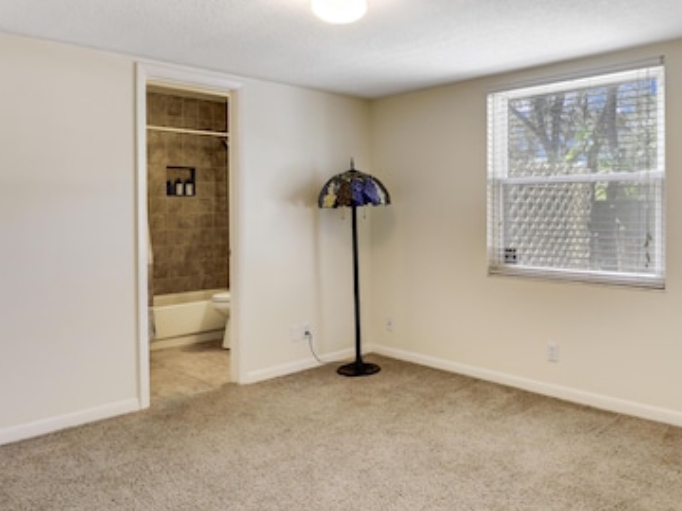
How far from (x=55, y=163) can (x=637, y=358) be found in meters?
3.73

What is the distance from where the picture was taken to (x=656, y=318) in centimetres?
338

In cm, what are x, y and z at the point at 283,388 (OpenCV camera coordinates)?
(-39, 95, 440)

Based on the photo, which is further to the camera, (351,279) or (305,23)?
(351,279)

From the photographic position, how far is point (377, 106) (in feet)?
16.9

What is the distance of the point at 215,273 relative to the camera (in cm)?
670

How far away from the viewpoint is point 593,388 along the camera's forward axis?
3.74 m

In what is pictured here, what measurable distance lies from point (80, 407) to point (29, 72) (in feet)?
6.63

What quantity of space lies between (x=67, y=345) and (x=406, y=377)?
230 centimetres

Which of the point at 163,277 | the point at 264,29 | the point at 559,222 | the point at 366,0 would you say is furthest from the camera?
the point at 163,277

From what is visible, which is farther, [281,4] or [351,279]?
[351,279]

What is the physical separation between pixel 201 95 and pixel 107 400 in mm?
3480

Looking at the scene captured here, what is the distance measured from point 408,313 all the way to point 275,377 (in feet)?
3.93

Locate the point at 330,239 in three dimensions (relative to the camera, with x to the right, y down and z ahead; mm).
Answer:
(-70, -147, 5055)

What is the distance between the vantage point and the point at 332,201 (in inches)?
179

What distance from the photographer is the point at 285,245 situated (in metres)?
4.76

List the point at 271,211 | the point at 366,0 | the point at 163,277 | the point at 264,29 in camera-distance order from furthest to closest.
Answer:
the point at 163,277 > the point at 271,211 > the point at 264,29 > the point at 366,0

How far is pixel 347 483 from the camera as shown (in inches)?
114

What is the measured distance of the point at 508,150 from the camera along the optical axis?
13.8 feet

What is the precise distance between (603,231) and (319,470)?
89.1 inches

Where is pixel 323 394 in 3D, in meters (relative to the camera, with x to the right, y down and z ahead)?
(-0.10, 0.96, 4.23)

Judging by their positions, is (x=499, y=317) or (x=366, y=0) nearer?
(x=366, y=0)

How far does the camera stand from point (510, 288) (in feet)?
13.8
